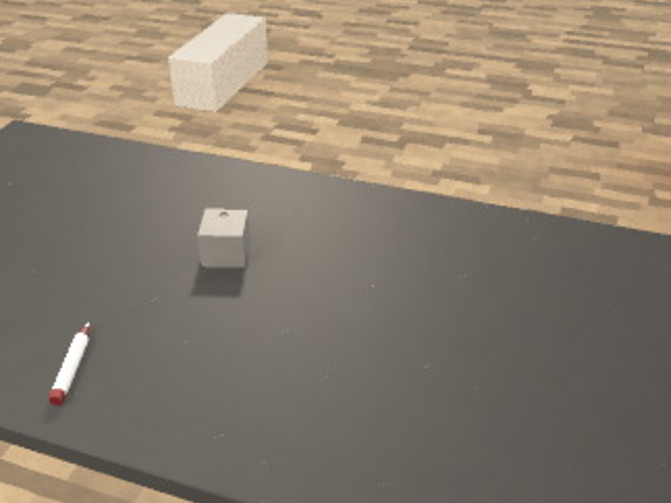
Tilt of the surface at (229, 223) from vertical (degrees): 89
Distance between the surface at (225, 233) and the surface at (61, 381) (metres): 0.29
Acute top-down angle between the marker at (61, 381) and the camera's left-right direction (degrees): 89
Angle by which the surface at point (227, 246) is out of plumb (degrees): 2
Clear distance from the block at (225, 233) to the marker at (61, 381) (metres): 0.18
